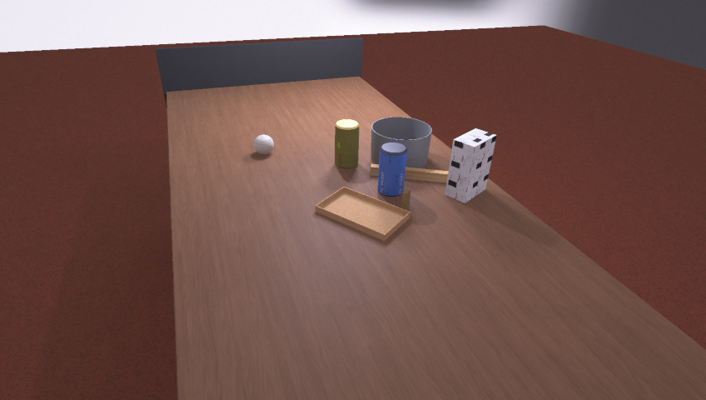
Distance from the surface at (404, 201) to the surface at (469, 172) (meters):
0.171 m
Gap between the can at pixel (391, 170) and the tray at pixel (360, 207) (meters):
0.044 m
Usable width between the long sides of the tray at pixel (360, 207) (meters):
0.110 m
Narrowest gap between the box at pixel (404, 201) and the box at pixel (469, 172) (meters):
0.118 m
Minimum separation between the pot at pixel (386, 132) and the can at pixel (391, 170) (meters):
0.077 m
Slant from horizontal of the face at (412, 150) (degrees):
89 degrees
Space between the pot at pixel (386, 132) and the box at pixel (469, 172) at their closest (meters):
0.128 m
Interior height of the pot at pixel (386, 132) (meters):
0.093 m
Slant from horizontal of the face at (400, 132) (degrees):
88 degrees
